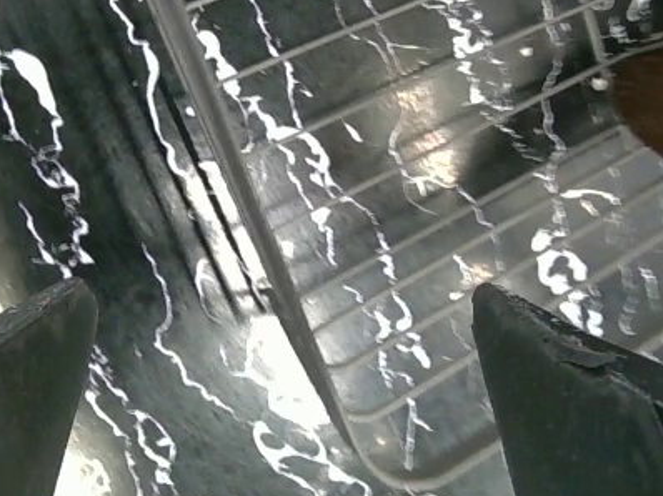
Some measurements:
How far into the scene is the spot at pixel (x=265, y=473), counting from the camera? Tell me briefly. Looks like 11.4 inches.
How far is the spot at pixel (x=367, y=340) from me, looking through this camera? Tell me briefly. Looks like 11.9 inches.
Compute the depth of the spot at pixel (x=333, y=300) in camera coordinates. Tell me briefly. Close to 11.6 inches.
